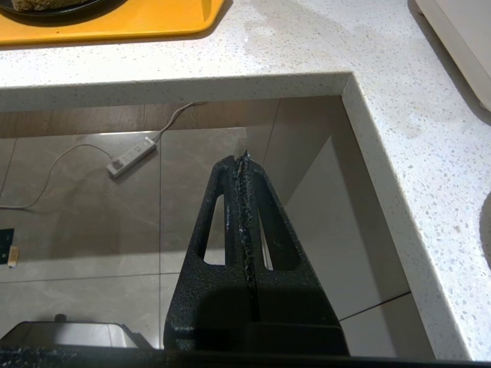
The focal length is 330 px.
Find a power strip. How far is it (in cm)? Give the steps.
Pixel: (141, 150)
Endpoints: (109, 173), (152, 140)
Size in pixels = sqrt((152 - 109)**2 + (173 - 140)**2) = 54 px
Physical size ~ 21.3 cm
Distance from the camera = focal length * physical size / size in pixels = 330 * 21.3 / 54 = 130.2 cm
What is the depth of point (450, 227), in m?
0.275
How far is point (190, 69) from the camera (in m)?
0.367
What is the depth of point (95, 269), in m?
1.099
